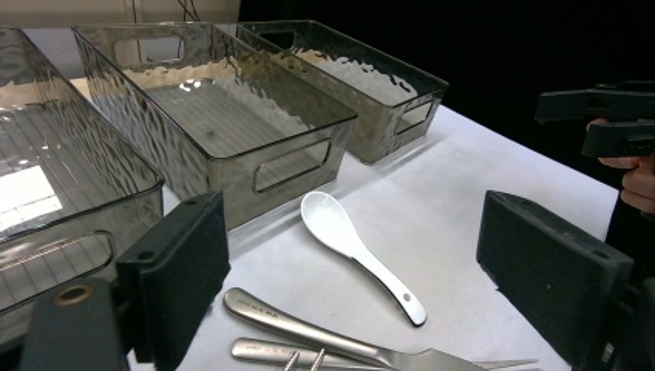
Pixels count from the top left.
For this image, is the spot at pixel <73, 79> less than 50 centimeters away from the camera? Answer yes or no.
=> yes
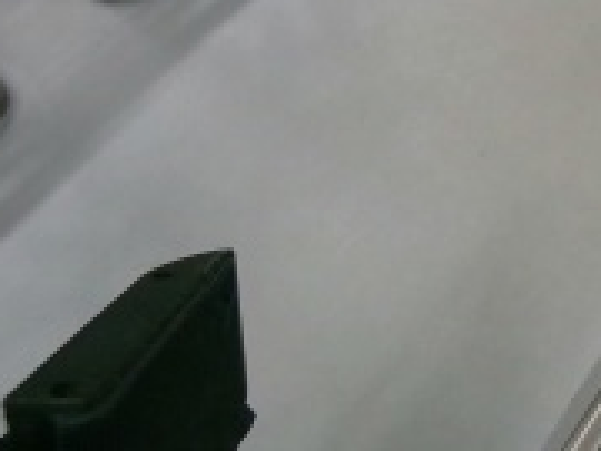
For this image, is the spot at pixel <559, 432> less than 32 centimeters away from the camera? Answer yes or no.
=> yes
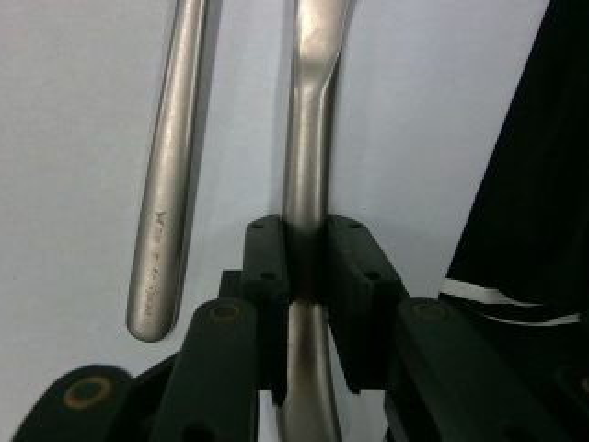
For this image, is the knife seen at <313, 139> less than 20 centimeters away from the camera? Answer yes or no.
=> yes
